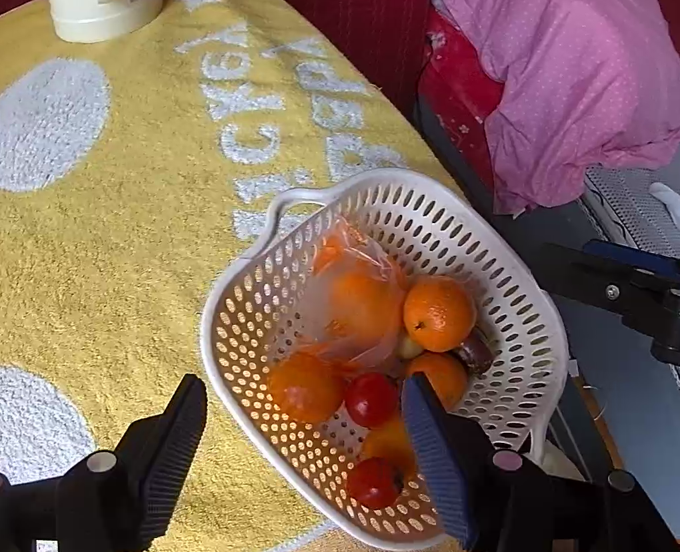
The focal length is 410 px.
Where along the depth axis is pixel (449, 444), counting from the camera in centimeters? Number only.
8.6
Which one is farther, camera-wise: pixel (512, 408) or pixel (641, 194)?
pixel (641, 194)
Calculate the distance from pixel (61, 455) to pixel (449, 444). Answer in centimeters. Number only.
22.1
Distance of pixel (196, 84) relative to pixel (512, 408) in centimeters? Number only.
33.7
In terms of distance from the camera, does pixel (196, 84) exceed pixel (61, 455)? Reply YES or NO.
YES.
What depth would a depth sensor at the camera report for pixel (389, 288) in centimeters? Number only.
21.5
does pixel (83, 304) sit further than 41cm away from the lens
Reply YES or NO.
NO.
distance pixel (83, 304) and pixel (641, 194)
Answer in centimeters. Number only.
128.3
